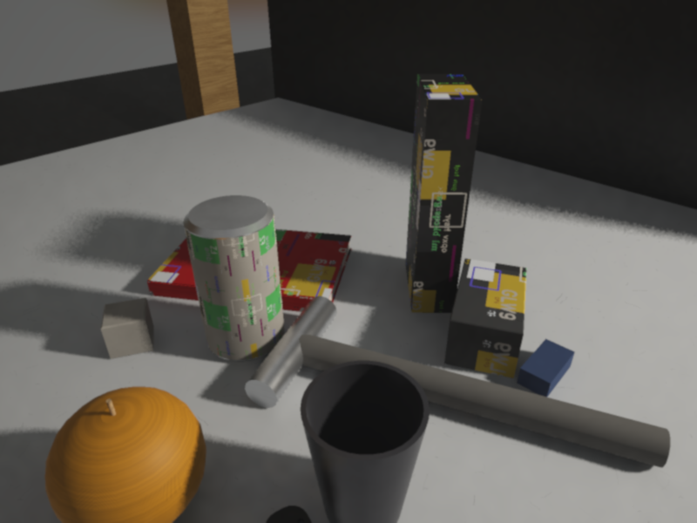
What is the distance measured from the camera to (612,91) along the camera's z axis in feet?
2.19

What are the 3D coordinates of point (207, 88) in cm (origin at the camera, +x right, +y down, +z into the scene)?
(-65.2, -80.2, 237.2)

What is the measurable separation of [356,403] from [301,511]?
7.2 cm

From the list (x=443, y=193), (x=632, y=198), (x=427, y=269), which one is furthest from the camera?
(x=632, y=198)

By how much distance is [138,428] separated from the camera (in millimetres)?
268

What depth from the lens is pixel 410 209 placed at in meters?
0.49

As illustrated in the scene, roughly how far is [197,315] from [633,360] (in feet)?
1.24

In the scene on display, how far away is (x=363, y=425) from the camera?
314mm

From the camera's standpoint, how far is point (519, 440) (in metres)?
0.35

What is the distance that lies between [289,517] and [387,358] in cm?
13.1

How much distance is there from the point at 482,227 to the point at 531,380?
0.27m

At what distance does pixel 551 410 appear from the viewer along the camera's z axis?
0.34m

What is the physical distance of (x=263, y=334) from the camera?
1.342 feet

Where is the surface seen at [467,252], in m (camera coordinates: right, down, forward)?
(0.132, -0.010, 0.566)

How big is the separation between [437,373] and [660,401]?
0.17 m

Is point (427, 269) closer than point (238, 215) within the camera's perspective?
No

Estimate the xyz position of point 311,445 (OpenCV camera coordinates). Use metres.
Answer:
(-0.019, 0.093, 0.259)

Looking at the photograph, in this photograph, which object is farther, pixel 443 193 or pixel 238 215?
pixel 443 193

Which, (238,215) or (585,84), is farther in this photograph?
(585,84)

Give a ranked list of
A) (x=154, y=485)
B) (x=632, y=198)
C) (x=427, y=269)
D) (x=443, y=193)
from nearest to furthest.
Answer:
(x=154, y=485), (x=443, y=193), (x=427, y=269), (x=632, y=198)

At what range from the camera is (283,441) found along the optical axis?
13.86 inches

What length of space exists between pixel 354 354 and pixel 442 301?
116 mm

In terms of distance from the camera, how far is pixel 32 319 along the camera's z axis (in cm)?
46.8
